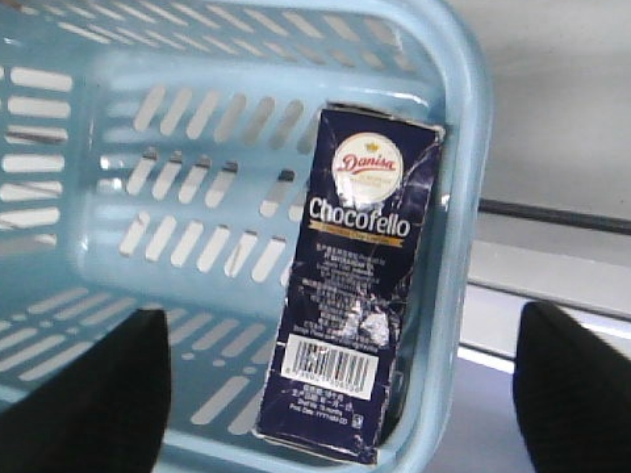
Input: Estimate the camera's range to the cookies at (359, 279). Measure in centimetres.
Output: Approximately 20.8 centimetres.
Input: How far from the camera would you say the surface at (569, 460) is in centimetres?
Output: Approximately 9.9 centimetres.
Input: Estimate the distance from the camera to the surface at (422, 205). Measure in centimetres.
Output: Approximately 19.8 centimetres.
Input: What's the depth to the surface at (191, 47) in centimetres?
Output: Approximately 34.8 centimetres.
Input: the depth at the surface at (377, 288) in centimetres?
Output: Approximately 20.7 centimetres.
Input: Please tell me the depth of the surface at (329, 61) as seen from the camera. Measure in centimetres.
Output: Approximately 32.9 centimetres.
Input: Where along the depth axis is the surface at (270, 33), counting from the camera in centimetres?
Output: Approximately 27.4 centimetres.
